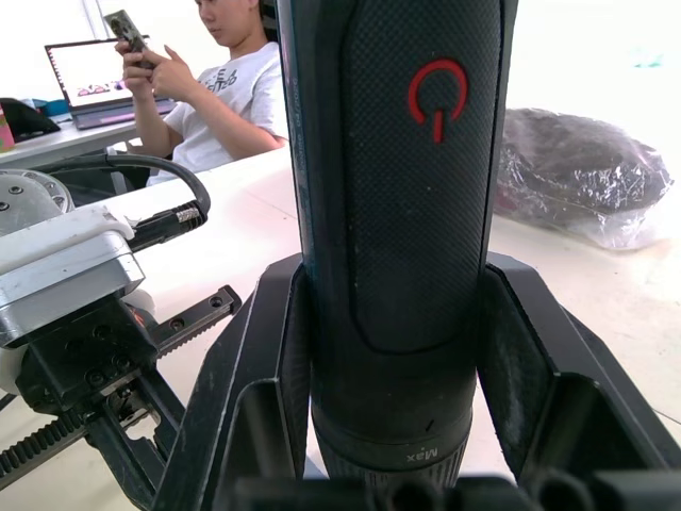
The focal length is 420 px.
How far into the scene is the spot at pixel 430,152, counting from the camera?
Answer:
2.4 in
Looking at this photo, is the spot at pixel 399,161 or the spot at pixel 136,365 farther from where the picture was taken?
Answer:
the spot at pixel 136,365
The spot at pixel 364,396 — depth?
Answer:
3.2 in
